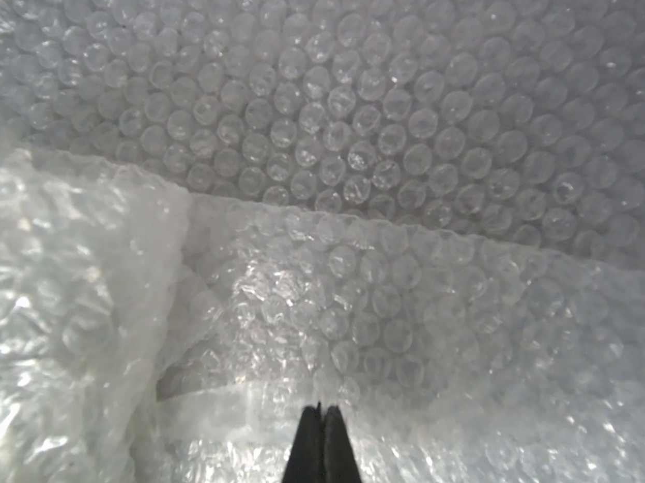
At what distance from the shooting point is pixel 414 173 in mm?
106

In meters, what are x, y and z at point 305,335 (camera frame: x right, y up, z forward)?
(-0.005, -0.028, 0.111)

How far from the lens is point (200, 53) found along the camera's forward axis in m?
0.111

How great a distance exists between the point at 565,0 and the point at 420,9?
42mm

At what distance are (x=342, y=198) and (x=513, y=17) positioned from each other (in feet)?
0.235

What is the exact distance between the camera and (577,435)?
0.103m

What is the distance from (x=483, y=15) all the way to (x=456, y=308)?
8.3 centimetres

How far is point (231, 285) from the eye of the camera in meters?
0.112

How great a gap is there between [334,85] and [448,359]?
0.287 ft

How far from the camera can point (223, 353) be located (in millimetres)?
114

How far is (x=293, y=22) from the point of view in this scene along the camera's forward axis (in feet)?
0.351

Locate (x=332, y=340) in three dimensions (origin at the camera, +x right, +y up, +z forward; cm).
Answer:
(0.3, -2.9, 11.2)

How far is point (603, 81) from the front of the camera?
0.098 meters

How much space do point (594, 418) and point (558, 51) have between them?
100mm

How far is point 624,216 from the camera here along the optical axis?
99 millimetres

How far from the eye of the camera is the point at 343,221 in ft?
0.361

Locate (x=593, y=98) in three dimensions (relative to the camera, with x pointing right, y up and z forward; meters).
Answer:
(0.079, 0.039, 0.098)

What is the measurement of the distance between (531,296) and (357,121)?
2.84 inches
